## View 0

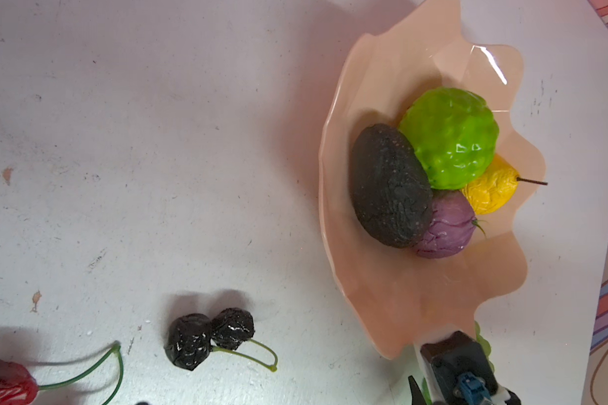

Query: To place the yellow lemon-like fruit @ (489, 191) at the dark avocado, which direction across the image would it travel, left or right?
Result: left
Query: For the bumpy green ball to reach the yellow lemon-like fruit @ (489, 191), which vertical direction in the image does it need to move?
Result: down
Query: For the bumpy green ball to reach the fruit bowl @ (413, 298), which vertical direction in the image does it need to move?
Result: down
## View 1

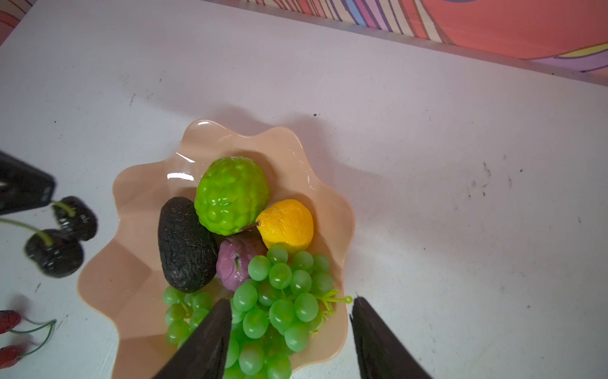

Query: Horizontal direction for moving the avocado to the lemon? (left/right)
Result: right
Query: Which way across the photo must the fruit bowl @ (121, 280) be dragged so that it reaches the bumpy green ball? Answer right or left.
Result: right
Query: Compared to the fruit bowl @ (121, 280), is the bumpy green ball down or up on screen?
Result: up
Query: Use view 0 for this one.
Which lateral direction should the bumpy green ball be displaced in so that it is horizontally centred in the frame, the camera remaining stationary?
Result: left
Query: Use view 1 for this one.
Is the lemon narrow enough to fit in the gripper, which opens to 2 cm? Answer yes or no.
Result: No
